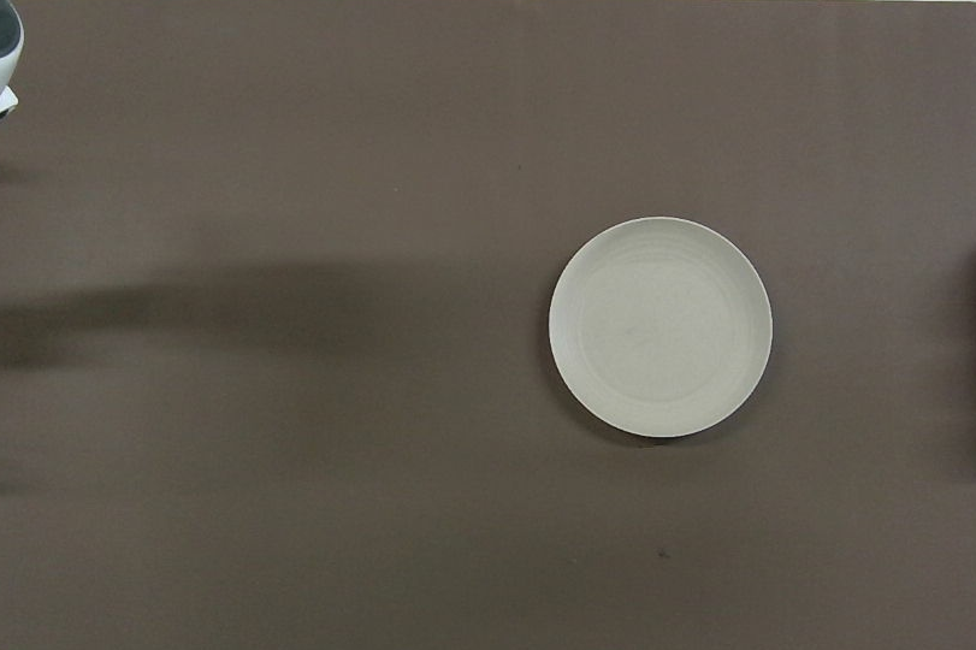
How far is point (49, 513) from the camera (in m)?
0.838
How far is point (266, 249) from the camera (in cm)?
87.5
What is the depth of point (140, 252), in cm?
86.8
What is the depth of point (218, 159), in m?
0.882
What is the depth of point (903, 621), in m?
0.828
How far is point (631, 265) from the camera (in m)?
0.861
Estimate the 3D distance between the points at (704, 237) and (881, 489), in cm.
31.4
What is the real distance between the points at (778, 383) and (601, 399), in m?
0.185
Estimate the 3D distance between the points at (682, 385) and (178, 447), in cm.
52.0
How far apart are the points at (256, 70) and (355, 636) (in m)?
0.602
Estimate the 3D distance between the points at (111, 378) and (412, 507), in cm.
33.7
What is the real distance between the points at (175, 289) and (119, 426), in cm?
15.1
